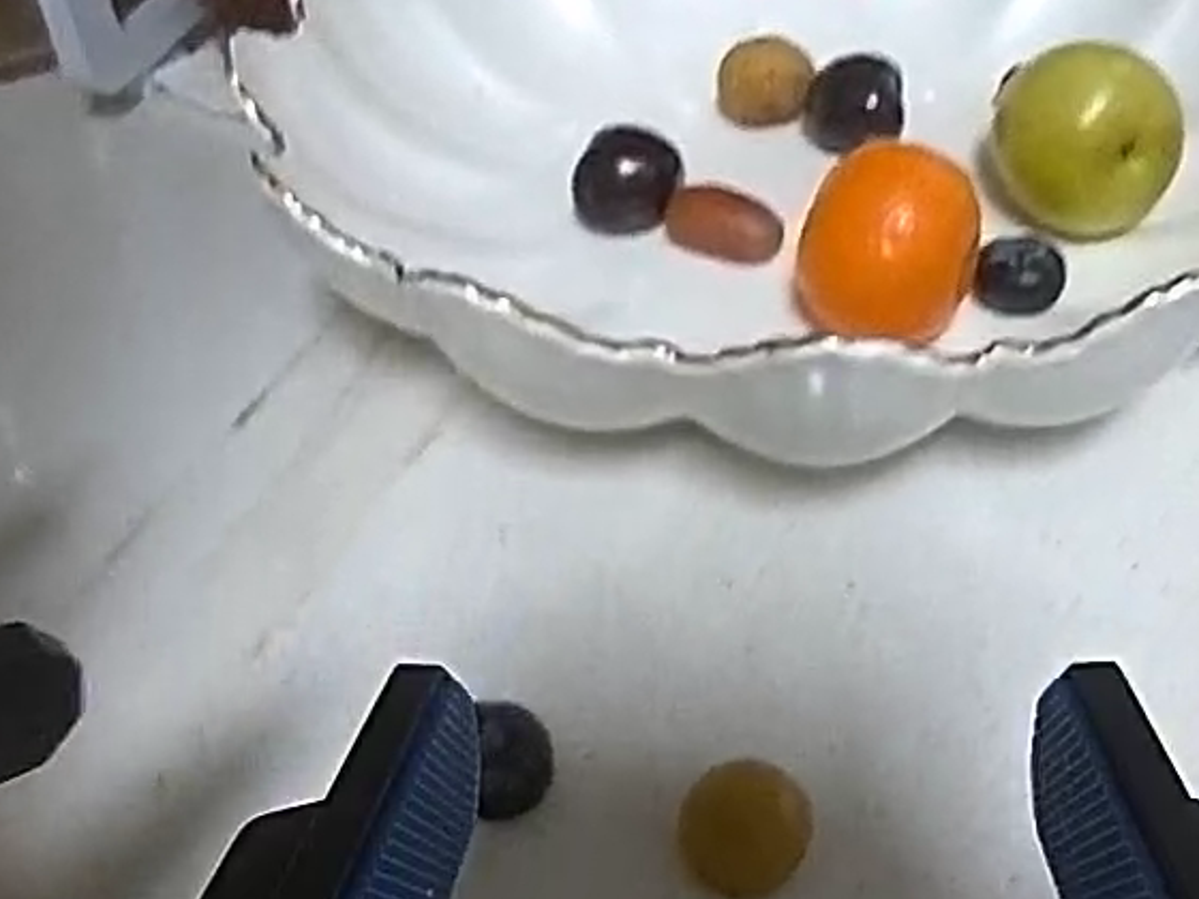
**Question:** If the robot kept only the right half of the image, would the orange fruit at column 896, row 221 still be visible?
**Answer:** Yes

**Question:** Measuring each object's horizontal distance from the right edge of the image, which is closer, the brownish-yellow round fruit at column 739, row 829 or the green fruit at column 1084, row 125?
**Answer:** The green fruit

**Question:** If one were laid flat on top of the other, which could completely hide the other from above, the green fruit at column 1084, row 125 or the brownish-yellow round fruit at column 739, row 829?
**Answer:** The green fruit

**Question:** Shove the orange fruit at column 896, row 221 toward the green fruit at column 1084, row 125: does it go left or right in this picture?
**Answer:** Right

